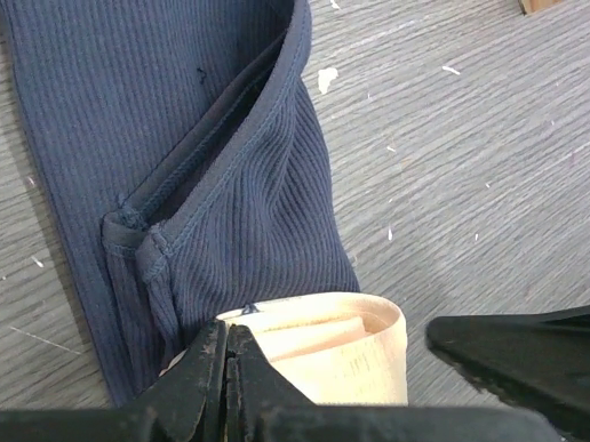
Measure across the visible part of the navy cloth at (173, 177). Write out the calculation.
Physical size ≈ 8.5 cm
Opposite edges: (52, 203), (325, 146)
Apparent size = √((325 − 52)² + (203 − 146)²) = 279 px
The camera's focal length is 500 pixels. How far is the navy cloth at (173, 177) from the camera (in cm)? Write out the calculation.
Distance = focal length × physical size / apparent size = 500 × 8.5 / 279 = 15.2 cm
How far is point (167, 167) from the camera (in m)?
0.145
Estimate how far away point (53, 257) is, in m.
0.137
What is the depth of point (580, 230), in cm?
24.6
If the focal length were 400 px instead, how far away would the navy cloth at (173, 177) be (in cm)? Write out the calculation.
Distance = focal length × physical size / apparent size = 400 × 8.5 / 279 = 12.2 cm
